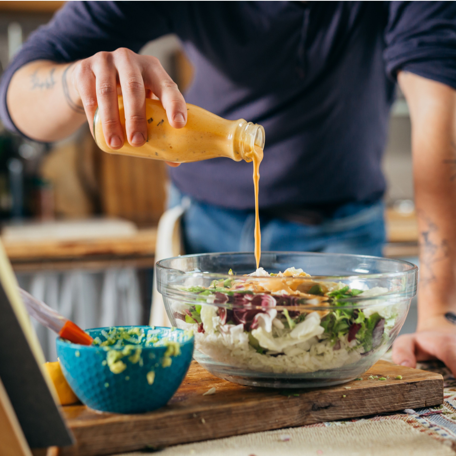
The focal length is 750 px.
The estimated depth of the glass mixing bowl at x=287, y=314 from the camera is 0.707 m.
The blue ceramic bowl at x=127, y=368 is at a depth of 0.657 m.
Comparing how far the blue jeans and point x=110, y=334 are from the camera, the farther is the blue jeans.
In the comparison between point x=323, y=34 and the glass bottle, the closer to the camera is the glass bottle.
A straight line from the glass mixing bowl at x=287, y=314 to the blue ceramic bowl at x=127, y=368 would be 0.158 m long.
The camera is separated from point x=339, y=227 by 1.270 m.
